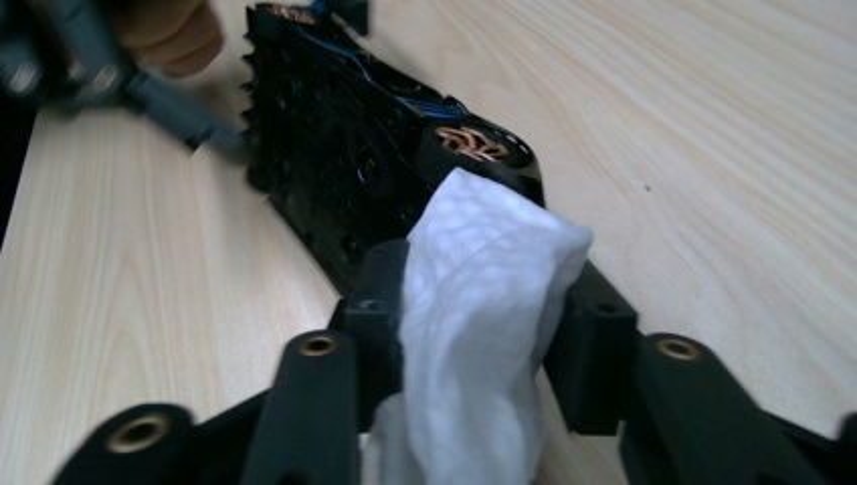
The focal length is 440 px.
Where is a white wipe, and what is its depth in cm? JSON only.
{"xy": [490, 320], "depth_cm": 7.2}
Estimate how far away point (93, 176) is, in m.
0.238
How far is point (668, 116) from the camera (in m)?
0.163
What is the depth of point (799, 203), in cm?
13.2
